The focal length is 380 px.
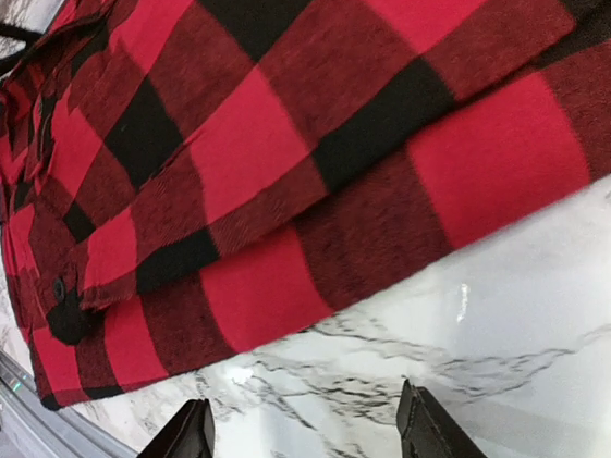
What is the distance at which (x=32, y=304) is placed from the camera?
188 millimetres

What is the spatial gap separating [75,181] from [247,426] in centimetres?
13.6

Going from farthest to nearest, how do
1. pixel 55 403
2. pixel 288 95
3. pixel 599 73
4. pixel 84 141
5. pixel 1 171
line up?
1. pixel 1 171
2. pixel 55 403
3. pixel 84 141
4. pixel 288 95
5. pixel 599 73

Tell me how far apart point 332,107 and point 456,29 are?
38 mm

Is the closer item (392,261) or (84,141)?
(392,261)

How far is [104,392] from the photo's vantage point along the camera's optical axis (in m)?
0.16

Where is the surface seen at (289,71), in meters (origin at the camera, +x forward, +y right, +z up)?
(0.102, -0.005, 0.045)

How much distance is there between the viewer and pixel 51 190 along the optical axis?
170mm

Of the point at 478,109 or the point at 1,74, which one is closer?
the point at 478,109

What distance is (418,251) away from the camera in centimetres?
9.1

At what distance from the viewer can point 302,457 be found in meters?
0.11

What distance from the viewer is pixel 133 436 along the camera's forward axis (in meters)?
0.16

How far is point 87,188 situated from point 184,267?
7.7 cm

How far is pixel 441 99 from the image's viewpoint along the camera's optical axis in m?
0.08

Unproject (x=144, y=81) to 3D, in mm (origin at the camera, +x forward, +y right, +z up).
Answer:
(131, -63, 58)

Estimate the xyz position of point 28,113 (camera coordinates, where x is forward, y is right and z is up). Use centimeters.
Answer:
(20.7, -19.6, 8.2)

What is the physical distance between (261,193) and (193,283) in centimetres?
4.3

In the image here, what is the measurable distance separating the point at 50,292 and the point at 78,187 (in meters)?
0.06

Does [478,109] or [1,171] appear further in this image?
[1,171]

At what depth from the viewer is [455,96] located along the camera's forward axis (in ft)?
0.26

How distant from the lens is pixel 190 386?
137 millimetres

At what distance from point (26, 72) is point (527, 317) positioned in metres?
0.30

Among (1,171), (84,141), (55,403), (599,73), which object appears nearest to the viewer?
(599,73)
